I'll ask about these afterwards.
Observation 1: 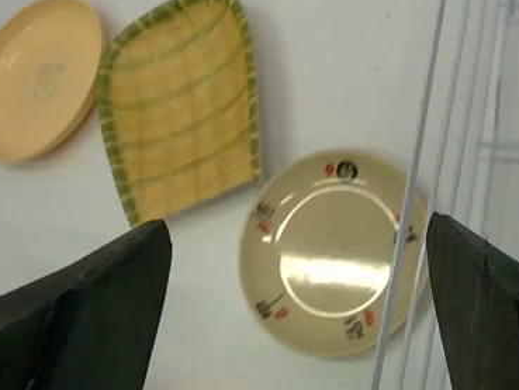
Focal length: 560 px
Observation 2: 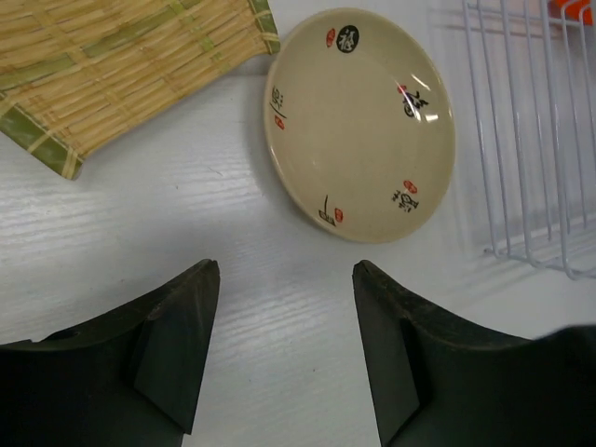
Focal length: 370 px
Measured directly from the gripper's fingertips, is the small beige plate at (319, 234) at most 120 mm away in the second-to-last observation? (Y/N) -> N
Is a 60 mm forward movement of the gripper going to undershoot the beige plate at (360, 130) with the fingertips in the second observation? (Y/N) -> Y
